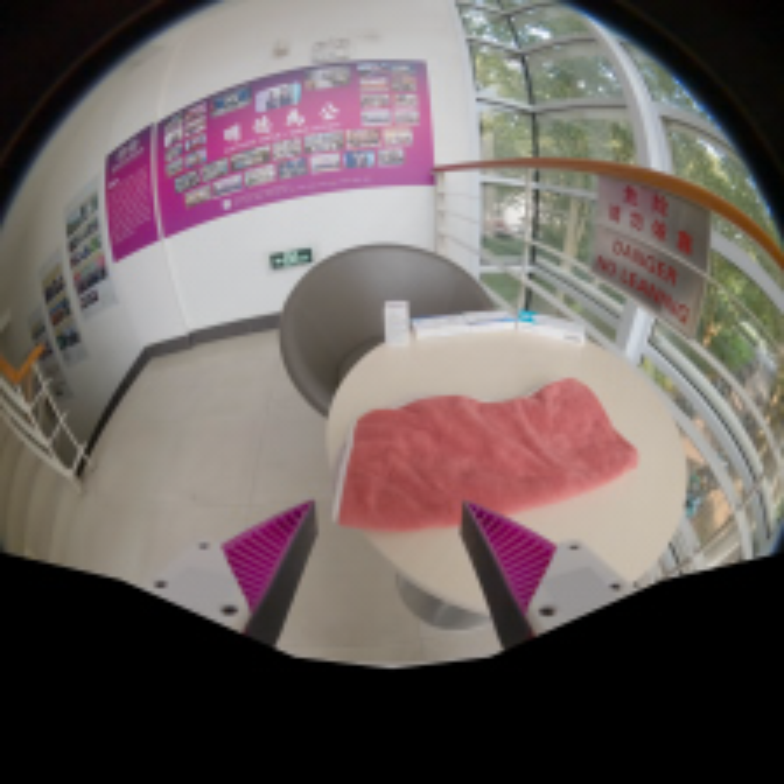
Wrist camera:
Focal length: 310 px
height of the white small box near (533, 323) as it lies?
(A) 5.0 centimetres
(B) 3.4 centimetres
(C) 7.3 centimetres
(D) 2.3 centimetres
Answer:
(D)
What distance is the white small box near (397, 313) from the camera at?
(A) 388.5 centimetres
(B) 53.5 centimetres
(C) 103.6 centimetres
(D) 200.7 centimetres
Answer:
(B)
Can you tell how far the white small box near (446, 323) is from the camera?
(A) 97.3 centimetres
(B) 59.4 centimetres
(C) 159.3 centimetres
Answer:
(B)
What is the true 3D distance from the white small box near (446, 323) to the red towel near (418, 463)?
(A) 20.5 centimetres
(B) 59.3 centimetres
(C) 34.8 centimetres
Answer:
(C)
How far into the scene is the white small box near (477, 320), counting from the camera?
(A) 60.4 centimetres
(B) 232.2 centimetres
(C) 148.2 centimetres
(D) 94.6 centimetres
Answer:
(A)
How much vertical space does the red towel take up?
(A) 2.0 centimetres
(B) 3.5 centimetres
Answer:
(B)
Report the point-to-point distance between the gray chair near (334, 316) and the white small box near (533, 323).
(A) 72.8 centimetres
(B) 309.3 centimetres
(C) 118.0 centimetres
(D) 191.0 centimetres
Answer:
(A)
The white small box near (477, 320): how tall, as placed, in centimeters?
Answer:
2.0 centimetres
